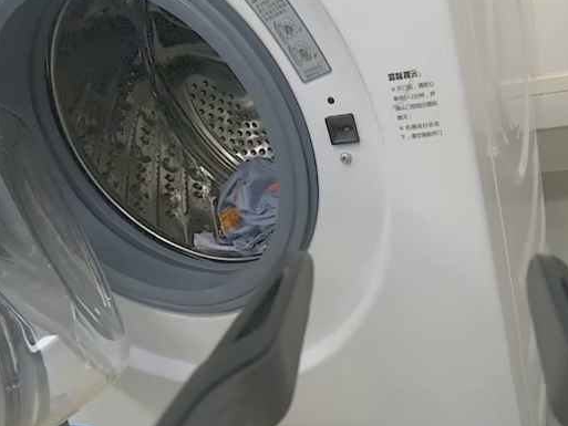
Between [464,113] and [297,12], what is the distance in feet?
0.406

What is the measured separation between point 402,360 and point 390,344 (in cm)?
1.7

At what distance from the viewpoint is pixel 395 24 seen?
0.992 ft

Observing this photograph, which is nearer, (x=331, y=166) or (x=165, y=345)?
(x=331, y=166)

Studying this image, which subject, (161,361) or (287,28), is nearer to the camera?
(287,28)

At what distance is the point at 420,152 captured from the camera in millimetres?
333

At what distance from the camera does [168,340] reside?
55.1 cm

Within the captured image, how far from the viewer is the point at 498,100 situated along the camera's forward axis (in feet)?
1.309

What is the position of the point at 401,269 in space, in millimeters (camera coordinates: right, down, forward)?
(84, 41, 383)

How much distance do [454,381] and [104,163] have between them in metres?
0.449

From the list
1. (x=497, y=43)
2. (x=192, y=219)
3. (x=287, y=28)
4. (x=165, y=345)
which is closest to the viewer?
(x=287, y=28)

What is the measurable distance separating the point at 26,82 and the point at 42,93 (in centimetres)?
1.9

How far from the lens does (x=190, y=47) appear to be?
0.729 m

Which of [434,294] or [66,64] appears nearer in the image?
[434,294]

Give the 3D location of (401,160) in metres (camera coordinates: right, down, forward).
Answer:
(0.076, -0.033, 0.343)

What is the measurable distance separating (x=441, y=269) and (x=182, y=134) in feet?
1.680

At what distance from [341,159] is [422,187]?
64 millimetres

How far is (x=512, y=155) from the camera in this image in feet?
1.440

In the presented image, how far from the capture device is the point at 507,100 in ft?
1.417

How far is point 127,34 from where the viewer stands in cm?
70.8

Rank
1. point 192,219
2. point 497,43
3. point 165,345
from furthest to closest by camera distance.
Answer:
1. point 192,219
2. point 165,345
3. point 497,43

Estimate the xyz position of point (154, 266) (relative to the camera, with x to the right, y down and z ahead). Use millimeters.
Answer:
(-122, 51, 577)

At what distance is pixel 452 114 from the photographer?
0.313 metres
